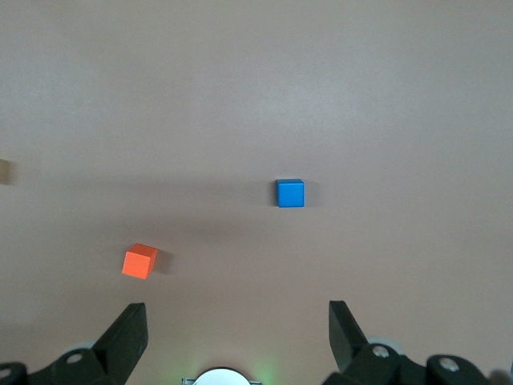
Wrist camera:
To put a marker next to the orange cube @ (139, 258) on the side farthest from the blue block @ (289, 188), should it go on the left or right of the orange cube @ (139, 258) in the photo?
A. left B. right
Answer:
A
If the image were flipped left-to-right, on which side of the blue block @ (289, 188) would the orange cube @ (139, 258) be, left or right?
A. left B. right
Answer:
B
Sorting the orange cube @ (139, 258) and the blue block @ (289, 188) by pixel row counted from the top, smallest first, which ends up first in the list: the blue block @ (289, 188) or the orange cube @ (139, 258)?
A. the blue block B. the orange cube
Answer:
A
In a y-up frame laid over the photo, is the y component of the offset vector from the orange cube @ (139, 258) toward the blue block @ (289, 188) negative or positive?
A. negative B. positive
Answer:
B
